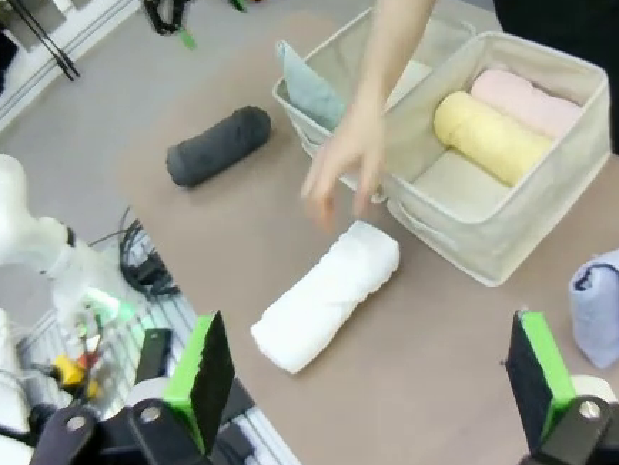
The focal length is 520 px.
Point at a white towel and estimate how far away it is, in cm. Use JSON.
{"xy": [298, 325], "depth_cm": 61.8}
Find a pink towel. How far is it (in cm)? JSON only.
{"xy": [546, 114], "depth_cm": 67.2}
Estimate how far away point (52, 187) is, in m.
2.862
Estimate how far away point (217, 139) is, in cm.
90.5
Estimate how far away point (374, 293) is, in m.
0.693
